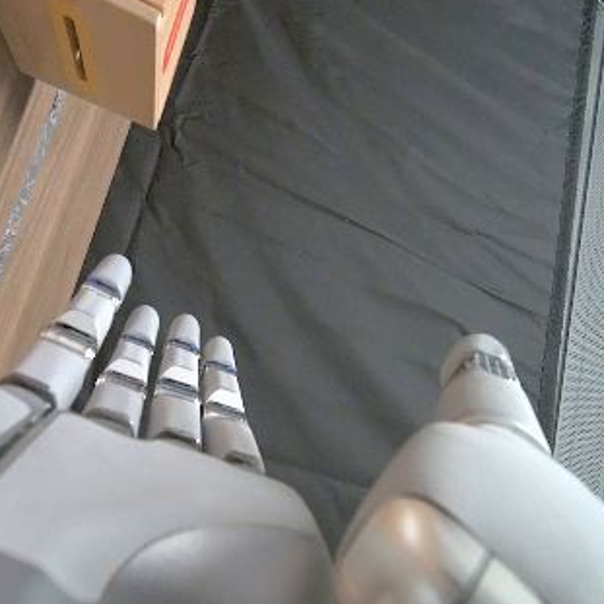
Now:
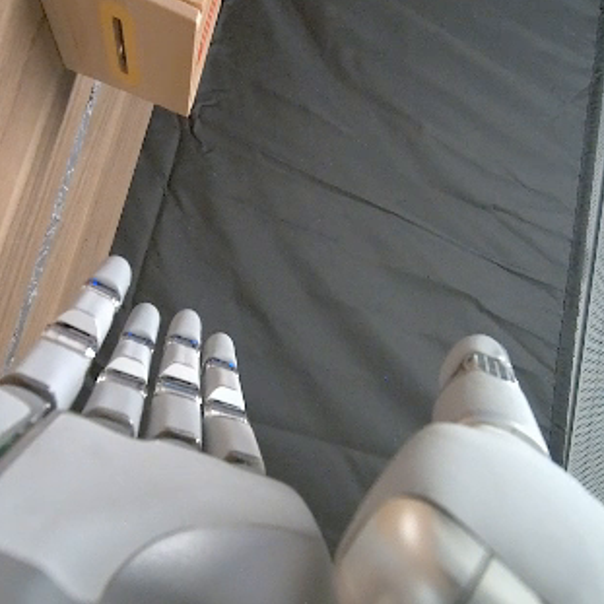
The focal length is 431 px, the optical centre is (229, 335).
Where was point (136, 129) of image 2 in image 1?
[113, 140]
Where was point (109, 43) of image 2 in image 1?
[63, 45]
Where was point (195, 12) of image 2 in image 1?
[154, 14]
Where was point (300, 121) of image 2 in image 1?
[283, 138]
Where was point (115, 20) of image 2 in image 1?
[67, 19]
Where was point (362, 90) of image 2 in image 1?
[347, 110]
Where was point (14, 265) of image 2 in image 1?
out of view
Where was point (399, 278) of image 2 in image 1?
[382, 301]
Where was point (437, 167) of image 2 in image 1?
[422, 190]
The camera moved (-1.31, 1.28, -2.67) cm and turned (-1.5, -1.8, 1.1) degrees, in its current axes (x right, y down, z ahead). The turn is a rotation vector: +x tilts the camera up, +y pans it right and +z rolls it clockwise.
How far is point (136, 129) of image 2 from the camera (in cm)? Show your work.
In image 1: (113, 140)
Lens distortion: small, but non-square pixels can throw off triangulation
Depth by eye ≈ 57.5 cm
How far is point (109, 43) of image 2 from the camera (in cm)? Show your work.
In image 1: (63, 45)
Lens distortion: small, but non-square pixels can throw off triangulation
Depth by eye ≈ 25.6 cm
